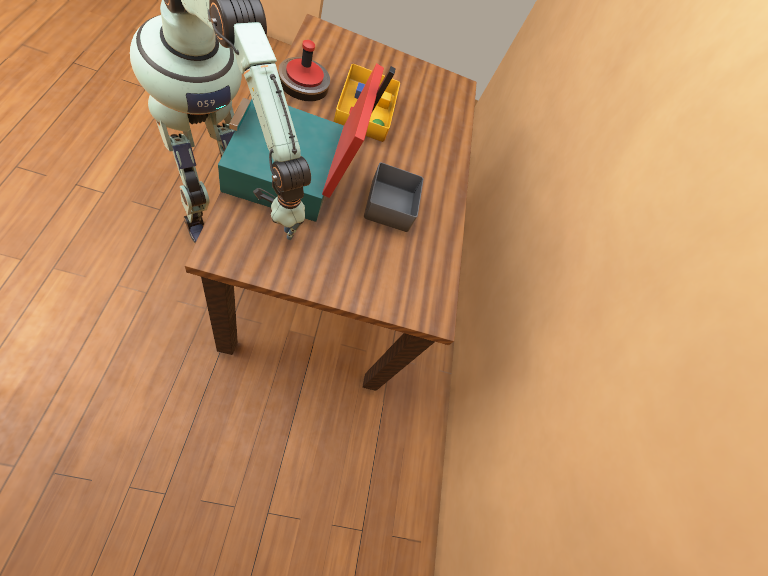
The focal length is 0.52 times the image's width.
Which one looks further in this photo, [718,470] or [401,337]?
[401,337]

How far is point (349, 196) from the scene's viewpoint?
1378 millimetres

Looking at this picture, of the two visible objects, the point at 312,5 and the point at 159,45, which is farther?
the point at 312,5

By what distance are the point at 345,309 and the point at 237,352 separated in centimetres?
89.0

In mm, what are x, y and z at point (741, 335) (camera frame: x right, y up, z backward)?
(689, -92, -790)

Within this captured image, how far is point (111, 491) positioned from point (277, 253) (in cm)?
113.3

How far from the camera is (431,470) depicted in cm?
186.7

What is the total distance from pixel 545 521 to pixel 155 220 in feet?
6.736

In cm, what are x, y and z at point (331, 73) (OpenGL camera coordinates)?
(-20.8, 85.0, -162.4)

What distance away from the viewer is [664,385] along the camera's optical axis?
0.918 meters

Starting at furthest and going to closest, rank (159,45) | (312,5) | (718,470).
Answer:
(312,5) > (159,45) > (718,470)

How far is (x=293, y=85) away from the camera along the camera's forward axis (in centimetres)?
147.7

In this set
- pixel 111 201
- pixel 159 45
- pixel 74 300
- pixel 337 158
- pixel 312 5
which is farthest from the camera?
pixel 312 5

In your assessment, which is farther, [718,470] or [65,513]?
[65,513]

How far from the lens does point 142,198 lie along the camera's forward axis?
2.047 m

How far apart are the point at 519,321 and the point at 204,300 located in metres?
1.404

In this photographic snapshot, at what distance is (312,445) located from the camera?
1770 millimetres

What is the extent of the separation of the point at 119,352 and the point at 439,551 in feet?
5.146

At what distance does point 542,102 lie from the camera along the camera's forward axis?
6.490 ft

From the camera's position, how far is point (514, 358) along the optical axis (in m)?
1.561

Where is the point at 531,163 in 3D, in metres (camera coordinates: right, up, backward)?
(0.685, 0.578, -1.903)

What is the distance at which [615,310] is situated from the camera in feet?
3.698

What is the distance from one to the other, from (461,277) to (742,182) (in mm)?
1534
